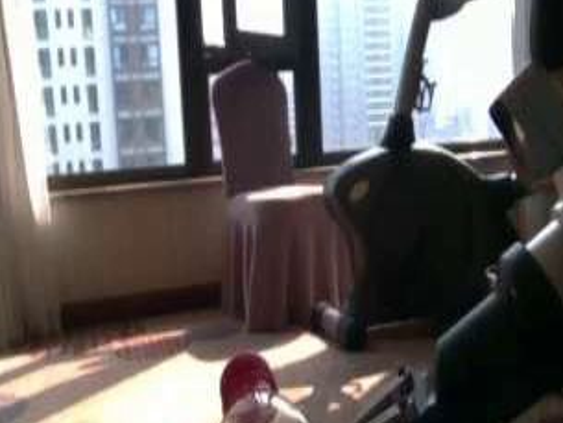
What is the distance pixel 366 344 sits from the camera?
2.19 m

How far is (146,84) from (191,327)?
960mm

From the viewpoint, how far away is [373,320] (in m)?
2.32

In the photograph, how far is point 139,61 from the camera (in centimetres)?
297.4

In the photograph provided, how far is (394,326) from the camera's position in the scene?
236.5 centimetres

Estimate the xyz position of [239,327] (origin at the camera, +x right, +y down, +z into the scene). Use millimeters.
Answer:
(-178, 375, 2556)

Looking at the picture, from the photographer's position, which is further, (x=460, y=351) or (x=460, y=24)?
(x=460, y=24)

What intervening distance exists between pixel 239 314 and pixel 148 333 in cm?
40.1

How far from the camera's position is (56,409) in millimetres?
1867

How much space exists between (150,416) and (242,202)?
1059 mm

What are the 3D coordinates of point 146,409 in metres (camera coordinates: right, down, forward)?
(-0.407, 0.450, 1.802)

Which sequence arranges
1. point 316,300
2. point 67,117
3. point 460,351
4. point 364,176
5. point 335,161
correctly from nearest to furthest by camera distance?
point 460,351 < point 364,176 < point 316,300 < point 67,117 < point 335,161

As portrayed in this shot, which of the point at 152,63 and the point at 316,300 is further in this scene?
the point at 152,63

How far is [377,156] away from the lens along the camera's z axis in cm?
232.4

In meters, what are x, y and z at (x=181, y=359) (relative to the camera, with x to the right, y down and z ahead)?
(-0.367, 0.413, 2.215)

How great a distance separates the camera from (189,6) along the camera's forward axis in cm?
302.7

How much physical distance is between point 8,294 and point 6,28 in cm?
85.5

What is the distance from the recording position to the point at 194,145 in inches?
119.99

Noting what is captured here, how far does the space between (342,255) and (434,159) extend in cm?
47.4

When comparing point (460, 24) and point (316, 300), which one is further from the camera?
point (460, 24)

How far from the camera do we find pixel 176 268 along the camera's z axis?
2960 millimetres

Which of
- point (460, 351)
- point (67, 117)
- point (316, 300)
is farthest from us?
point (67, 117)

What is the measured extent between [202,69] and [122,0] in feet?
1.45
